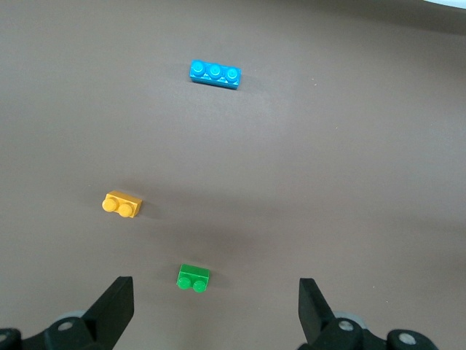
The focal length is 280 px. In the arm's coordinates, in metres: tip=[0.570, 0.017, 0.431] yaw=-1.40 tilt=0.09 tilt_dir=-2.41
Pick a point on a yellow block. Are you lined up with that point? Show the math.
Yellow block: at (119, 202)
Going straight down, the gripper lands at: (219, 172)
Gap right in the image ≈ -0.199 m
Gap up in the image ≈ -0.045 m
Image right, in the arm's axes = (cos(yaw), sin(yaw)) = (cos(-1.40), sin(-1.40)) = (0.170, -0.985)
Image up, in the arm's axes = (-sin(yaw), cos(yaw)) = (0.985, 0.170)
Move = gap right × image right + gap up × image up = -0.199 × (0.170, -0.985) + (-0.045) × (0.985, 0.170) = (-0.078, 0.188) m
New position = tip + move = (0.570, 0.017) + (-0.078, 0.188) = (0.492, 0.205) m
Distance to move = √((-0.078)² + 0.188²) = 0.204 m
Lined up (within 0.02 m)? 0.204 ≥ 0.02, so no
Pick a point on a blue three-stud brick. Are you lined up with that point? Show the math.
Blue three-stud brick: at (215, 74)
Going straight down, the gripper lands at: (219, 172)
Gap right in the image ≈ -0.001 m
Gap up in the image ≈ 0.191 m
Image right, in the arm's axes = (cos(yaw), sin(yaw)) = (cos(-1.40), sin(-1.40)) = (0.170, -0.985)
Image up, in the arm's axes = (-sin(yaw), cos(yaw)) = (0.985, 0.170)
Move = gap right × image right + gap up × image up = -0.001 × (0.170, -0.985) + 0.191 × (0.985, 0.170) = (0.188, 0.033) m
New position = tip + move = (0.570, 0.017) + (0.188, 0.033) = (0.758, 0.050) m
Distance to move = √(0.188² + 0.033²) = 0.191 m
Lined up (within 0.02 m)? 0.191 ≥ 0.02, so no
